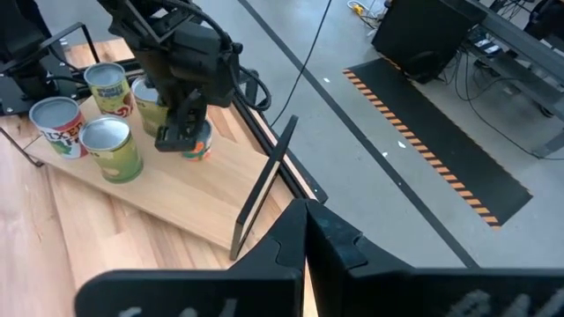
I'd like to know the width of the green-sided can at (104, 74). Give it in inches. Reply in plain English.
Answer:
The estimated width of the green-sided can at (104, 74) is 2.5 in.
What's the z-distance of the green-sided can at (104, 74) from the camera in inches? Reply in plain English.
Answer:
The distance from the camera to the green-sided can at (104, 74) is 19.9 in.
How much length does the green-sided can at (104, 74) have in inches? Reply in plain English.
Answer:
The true length of the green-sided can at (104, 74), not its pixel size, is 4.0 in.
